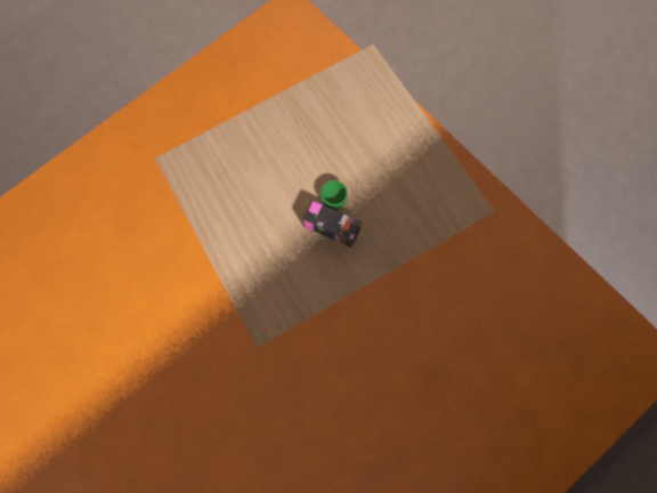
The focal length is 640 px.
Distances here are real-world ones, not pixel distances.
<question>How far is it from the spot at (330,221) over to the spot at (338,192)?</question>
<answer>3 inches</answer>
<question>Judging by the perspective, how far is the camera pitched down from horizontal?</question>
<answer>73°</answer>
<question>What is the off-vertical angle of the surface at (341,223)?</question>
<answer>90°</answer>
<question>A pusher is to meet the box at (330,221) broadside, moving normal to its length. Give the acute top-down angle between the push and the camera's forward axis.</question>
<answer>25°</answer>
